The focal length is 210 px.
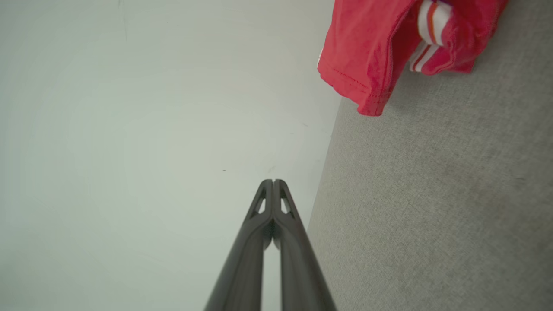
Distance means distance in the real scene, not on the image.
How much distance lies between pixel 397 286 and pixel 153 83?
1.899ft

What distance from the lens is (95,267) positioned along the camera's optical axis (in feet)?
2.014

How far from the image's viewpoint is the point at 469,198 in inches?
5.27

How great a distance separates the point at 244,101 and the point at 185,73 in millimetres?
150

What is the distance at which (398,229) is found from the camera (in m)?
0.196

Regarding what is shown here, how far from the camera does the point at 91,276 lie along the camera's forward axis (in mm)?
618

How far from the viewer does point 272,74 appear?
49.7cm

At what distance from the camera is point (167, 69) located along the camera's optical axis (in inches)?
19.36

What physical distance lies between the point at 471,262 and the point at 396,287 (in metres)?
0.083

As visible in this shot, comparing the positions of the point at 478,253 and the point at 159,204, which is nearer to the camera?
the point at 478,253

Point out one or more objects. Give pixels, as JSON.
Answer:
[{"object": "red garment", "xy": [376, 48]}]

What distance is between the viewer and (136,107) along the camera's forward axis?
51.3 centimetres

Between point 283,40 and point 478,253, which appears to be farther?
point 283,40

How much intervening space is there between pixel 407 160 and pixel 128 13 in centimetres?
59.6

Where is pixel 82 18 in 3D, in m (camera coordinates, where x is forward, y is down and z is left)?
(0.446, -0.299, 0.421)

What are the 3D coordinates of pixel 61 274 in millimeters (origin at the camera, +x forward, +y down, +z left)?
(603, 357, 632)

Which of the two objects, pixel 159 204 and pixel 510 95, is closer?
pixel 510 95

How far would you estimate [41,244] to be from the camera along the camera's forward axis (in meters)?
0.571
